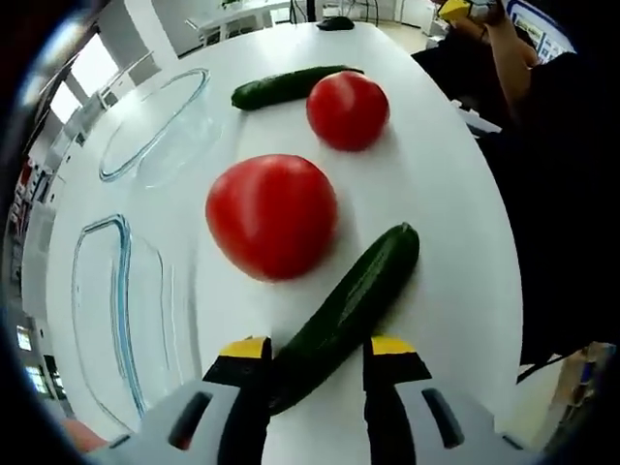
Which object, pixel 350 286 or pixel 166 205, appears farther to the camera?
pixel 166 205

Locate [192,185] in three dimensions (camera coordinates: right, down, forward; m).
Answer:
(-0.122, -0.049, 0.169)

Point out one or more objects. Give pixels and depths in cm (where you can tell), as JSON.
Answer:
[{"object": "large tomato", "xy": [272, 215], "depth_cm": 8.6}, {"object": "rectangular glass dish", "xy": [121, 320]}, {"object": "round glass bowl", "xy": [155, 126]}, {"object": "cucumber", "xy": [354, 305], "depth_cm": 10.8}, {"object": "white table", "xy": [446, 194], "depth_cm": 14.7}]

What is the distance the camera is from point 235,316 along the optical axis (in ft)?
0.429

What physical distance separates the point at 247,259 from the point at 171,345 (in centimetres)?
13.0

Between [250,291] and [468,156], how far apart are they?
23.8 cm

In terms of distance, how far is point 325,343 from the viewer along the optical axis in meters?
0.093

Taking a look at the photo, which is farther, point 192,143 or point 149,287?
point 192,143

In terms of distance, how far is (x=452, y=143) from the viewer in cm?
16.3

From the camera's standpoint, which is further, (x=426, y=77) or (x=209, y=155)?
(x=426, y=77)

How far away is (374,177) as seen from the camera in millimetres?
155

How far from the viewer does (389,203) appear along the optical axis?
0.484 ft

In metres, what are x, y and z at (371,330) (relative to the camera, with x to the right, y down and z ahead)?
(0.034, 0.060, 0.116)

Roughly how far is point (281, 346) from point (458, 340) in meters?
0.131

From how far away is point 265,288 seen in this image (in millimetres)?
136

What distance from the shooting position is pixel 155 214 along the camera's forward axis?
6.47 inches

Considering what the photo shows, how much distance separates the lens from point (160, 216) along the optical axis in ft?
0.533

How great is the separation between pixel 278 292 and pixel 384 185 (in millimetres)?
113
